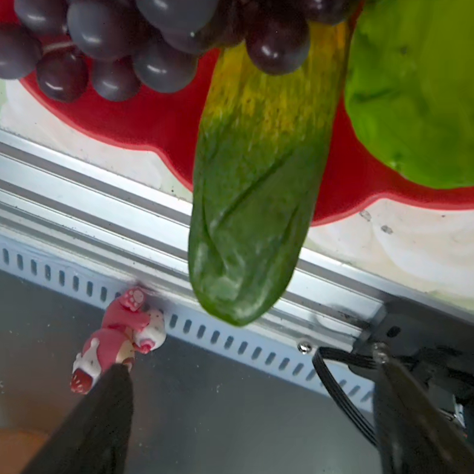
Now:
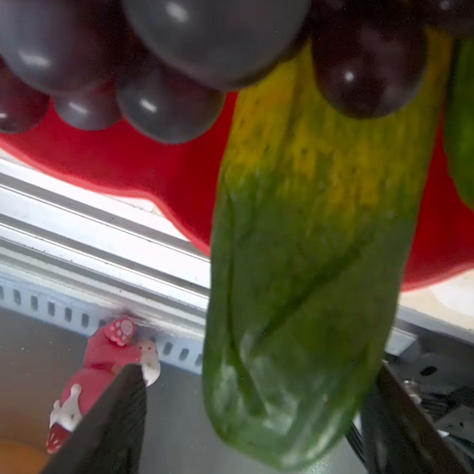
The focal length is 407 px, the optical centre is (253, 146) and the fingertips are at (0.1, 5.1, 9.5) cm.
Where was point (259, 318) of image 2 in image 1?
[221, 206]
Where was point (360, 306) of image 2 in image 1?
[283, 195]
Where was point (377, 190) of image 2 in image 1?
[293, 122]
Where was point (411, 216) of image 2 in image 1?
[318, 141]
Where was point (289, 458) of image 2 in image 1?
[243, 309]
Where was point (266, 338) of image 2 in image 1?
[225, 219]
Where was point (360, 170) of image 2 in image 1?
[281, 110]
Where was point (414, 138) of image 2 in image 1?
[317, 92]
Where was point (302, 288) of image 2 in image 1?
[247, 185]
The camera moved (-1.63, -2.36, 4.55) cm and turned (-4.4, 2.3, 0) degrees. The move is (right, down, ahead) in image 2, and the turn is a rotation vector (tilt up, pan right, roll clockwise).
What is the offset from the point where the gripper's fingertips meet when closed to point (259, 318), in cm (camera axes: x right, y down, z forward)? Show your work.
Same point in image 1: (221, 206)
Lens distortion: small
Without the rotation = (221, 206) rotated by (4.4, -2.3, 0) degrees = (205, 175)
Disparity in y = 175 − 318 = -143 px
Pixels from centre = 175 − 146 = 29 px
Depth = (focal length × move down − pixels from centre × move ahead) / disparity = (407 × (-2.36) − 29 × 4.55) / (-143) = (-960.52 − 131.95) / (-143) = -1092.47 / (-143) = 7.6 cm
Right of the camera ≈ 0.1 cm
Down from the camera ≈ 3.0 cm
From the fingertips = (right, down, depth) − fingertips = (0.1, 3.0, 7.6) − (0.1, 5.1, 9.5) = (0.0, -2.1, -1.9) cm
Between the fingers? no
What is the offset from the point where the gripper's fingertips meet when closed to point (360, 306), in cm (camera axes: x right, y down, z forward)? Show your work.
Same point in image 1: (283, 195)
Lens distortion: small
Without the rotation = (283, 195) rotated by (4.4, -2.3, 0) degrees = (266, 163)
Disparity in y = 163 − 306 = -143 px
Pixels from centre = 163 − 146 = 17 px
Depth = (focal length × move down − pixels from centre × move ahead) / disparity = (407 × (-2.36) − 17 × 4.55) / (-143) = (-960.52 − 77.35) / (-143) = -1037.87 / (-143) = 7.3 cm
Right of the camera ≈ 1.9 cm
Down from the camera ≈ 2.7 cm
From the fingertips = (right, down, depth) − fingertips = (1.9, 2.7, 7.3) − (0.1, 5.1, 9.5) = (1.8, -2.4, -2.2) cm
Between the fingers? no
